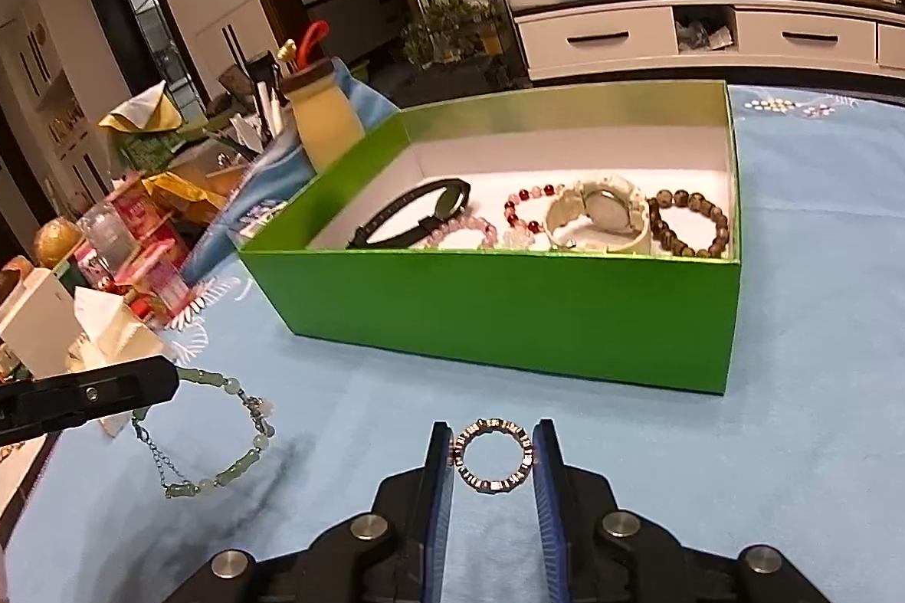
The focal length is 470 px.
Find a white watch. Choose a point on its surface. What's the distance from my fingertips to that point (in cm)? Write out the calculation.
Where the fingertips would meet: pixel (500, 446), depth ≈ 12.9 cm
White watch: pixel (616, 206), depth ≈ 26.5 cm
Ahead = object depth - fingertip depth = 26.5 - 12.9 = 13.6 cm
Right of the fingertips ≈ 6.9 cm
Down from the fingertips ≈ -10.1 cm
Straight-line distance = sqrt(ahead^2 + right^2 + down^2) = sqrt(13.6^2 + 6.9^2 + (-10.1)^2) = 18.3 cm
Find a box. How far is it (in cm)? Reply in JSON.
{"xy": [641, 320], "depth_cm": 17.5}
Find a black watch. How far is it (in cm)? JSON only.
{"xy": [454, 199], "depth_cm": 34.5}
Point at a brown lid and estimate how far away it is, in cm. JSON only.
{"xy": [322, 68], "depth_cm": 41.1}
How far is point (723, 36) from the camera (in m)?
1.414
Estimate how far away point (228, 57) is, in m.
2.263
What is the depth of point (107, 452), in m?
0.267
